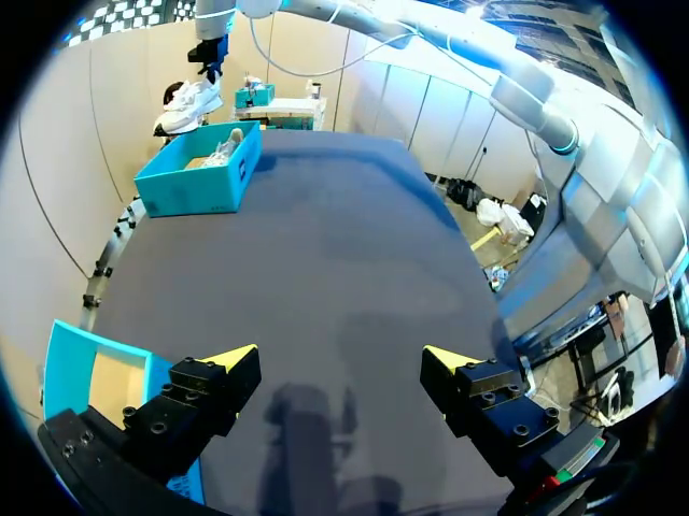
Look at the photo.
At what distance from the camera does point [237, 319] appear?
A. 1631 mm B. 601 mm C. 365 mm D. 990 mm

C

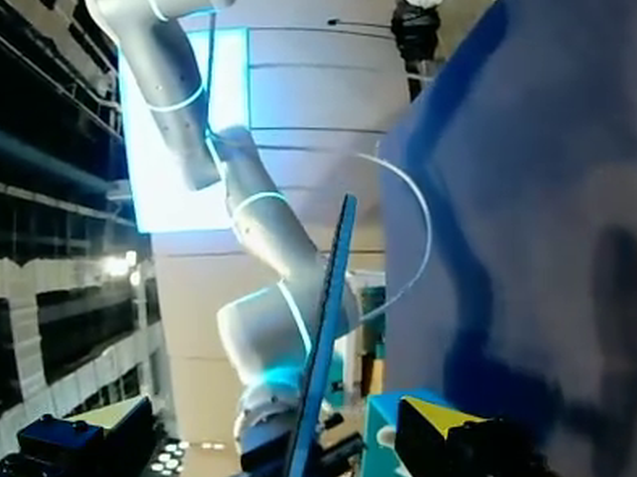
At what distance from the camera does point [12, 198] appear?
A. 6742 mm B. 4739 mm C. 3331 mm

C

